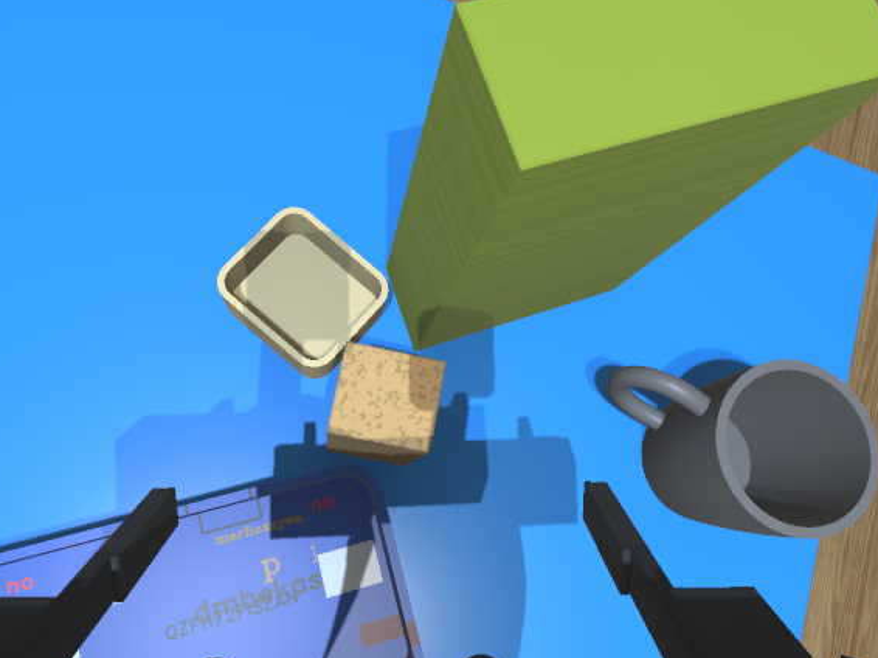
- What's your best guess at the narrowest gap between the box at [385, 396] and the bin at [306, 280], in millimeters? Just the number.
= 7
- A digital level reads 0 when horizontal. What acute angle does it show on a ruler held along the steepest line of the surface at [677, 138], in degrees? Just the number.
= 90
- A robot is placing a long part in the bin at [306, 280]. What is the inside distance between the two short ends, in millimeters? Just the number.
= 61
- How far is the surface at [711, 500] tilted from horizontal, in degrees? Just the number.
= 88
